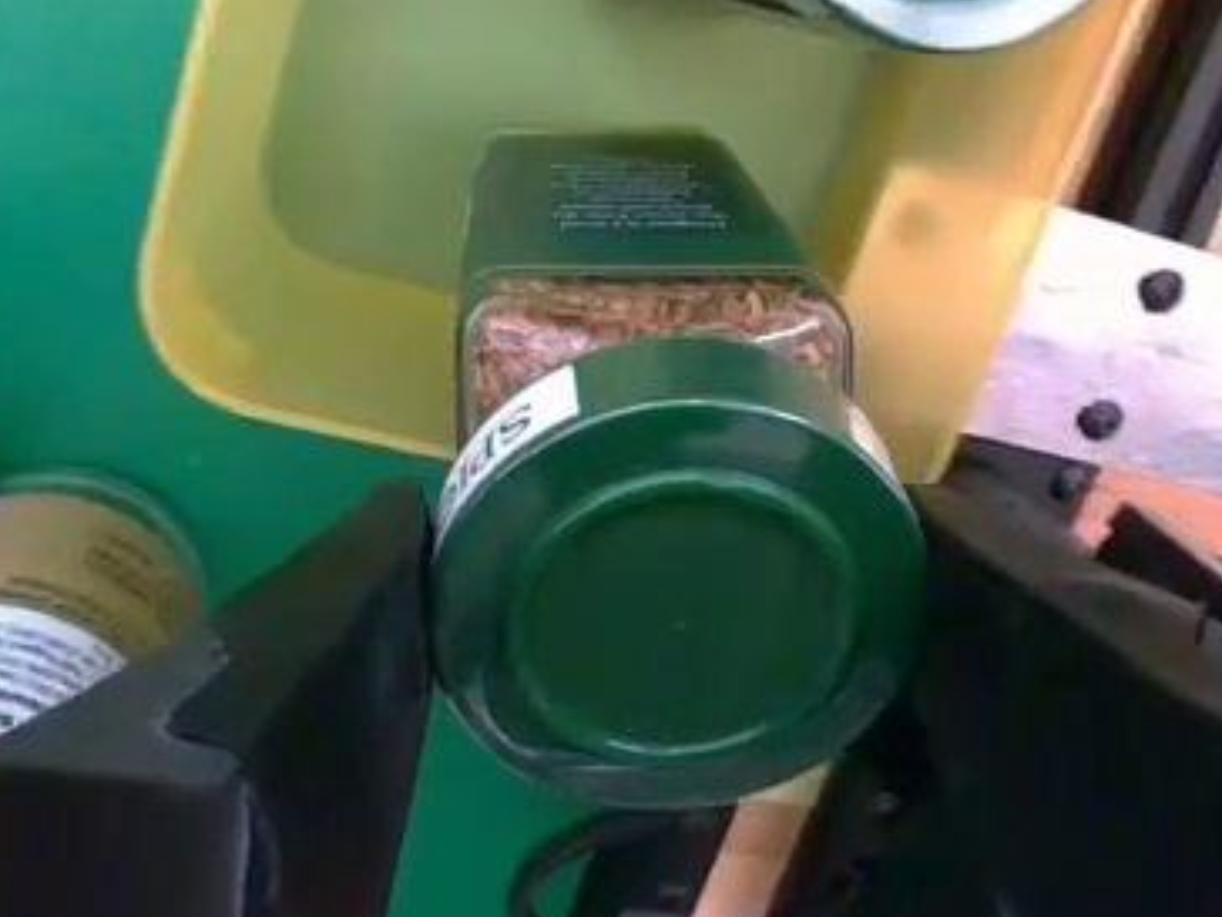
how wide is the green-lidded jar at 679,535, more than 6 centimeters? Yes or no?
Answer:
No
